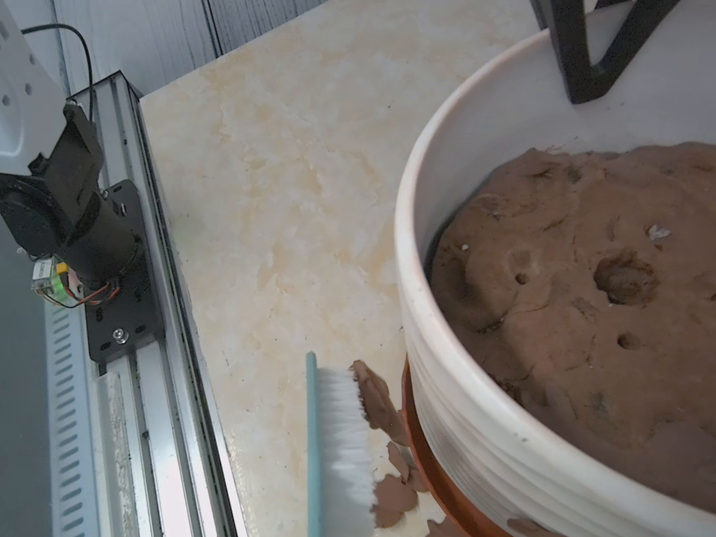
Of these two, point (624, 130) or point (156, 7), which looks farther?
point (156, 7)

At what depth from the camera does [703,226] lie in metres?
0.198

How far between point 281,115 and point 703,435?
1.426ft

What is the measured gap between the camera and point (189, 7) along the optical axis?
1.875 feet

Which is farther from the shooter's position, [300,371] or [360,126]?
[360,126]

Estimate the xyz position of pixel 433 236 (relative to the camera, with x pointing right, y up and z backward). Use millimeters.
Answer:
(36, 13, -219)

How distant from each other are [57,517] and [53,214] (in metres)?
0.217

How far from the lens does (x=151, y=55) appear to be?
0.576 metres

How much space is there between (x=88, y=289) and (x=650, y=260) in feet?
1.397

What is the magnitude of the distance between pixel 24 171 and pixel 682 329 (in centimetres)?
36.7

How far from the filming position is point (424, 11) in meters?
0.520

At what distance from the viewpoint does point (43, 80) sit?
0.277 m

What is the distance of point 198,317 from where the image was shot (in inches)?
14.18

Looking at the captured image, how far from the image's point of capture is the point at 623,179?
218mm

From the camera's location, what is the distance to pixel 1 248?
1.461 feet

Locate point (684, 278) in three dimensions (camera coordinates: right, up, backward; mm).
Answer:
(129, -6, -189)

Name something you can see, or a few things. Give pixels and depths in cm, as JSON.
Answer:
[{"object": "ceramic pot", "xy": [528, 474], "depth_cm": 12.6}]

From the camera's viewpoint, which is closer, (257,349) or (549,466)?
(549,466)
